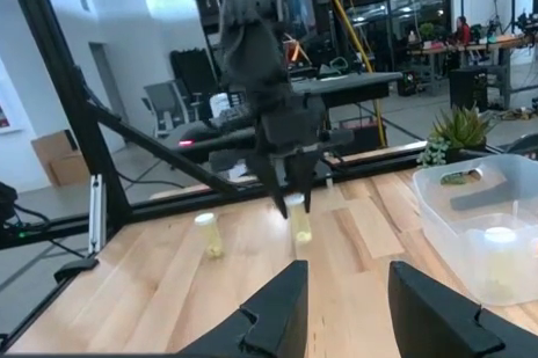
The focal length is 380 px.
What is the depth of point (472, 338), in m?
0.06
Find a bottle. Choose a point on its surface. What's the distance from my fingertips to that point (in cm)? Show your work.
Where the fingertips would meet: pixel (353, 275), depth ~ 10.9 cm
Bottle: pixel (205, 220), depth ~ 51.9 cm
Forward = object depth - fingertip depth = 51.9 - 10.9 = 41.0 cm
Right of the fingertips ~ -16.5 cm
Down from the fingertips ~ -0.5 cm
Total distance = sqrt(forward**2 + right**2 + down**2) = sqrt(41.0**2 + (-16.5)**2 + (-0.5)**2) = 44.2 cm
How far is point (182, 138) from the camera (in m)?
1.11
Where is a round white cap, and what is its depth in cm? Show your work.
Location: (499, 235)
Opposite edges: (485, 235), (515, 235)
Apparent size = 515 - 485 = 30 px
True size ~ 2.4 cm
Depth = focal length * true size / apparent size = 380 * 2.4 / 30 = 30.4 cm
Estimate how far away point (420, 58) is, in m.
4.95
